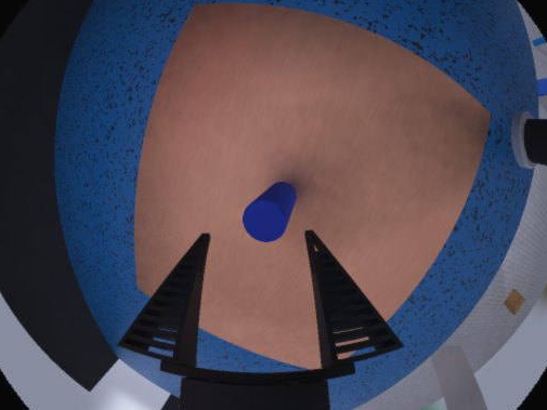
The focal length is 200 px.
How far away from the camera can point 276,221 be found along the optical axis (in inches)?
5.41

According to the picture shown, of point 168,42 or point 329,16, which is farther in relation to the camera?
point 168,42

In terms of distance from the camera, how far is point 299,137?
198mm

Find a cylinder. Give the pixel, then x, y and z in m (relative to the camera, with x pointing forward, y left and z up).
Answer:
[270,212], at (0.137, 0.002, -0.005)

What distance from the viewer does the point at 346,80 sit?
0.171m

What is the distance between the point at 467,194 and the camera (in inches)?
6.61

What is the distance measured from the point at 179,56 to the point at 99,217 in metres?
0.356

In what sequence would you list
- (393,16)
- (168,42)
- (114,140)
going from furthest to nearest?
(114,140) > (168,42) > (393,16)

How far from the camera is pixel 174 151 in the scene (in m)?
0.230

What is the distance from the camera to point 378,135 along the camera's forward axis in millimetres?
180

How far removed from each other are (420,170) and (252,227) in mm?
192

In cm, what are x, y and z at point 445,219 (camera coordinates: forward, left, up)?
(18.3, -21.7, -1.8)

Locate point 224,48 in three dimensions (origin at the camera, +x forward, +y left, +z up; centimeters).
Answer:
(18.2, 5.9, 19.0)

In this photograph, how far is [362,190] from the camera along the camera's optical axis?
0.199 metres

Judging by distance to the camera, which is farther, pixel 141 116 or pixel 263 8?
pixel 141 116

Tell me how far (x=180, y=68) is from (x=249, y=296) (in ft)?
1.098

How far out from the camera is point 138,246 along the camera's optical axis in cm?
29.4

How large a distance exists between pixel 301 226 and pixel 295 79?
164mm
